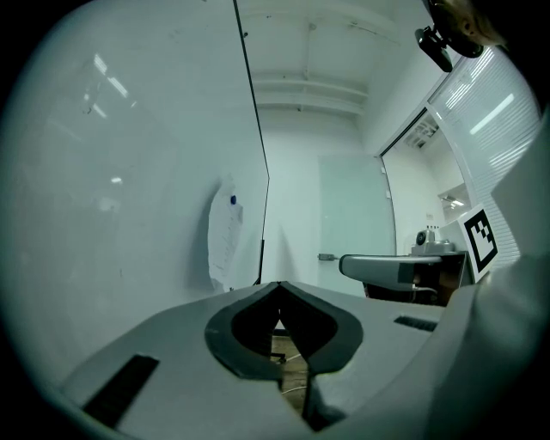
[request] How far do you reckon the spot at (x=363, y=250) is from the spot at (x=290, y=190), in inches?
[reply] 46.0 inches
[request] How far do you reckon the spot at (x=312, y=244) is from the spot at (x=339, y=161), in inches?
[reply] 47.6 inches
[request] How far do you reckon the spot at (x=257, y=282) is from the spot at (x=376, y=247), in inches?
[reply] 55.5 inches
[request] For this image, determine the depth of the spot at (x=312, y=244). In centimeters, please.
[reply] 145.9 centimeters
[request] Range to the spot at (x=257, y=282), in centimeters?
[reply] 94.6 centimeters
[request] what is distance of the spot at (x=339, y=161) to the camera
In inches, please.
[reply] 63.8 inches
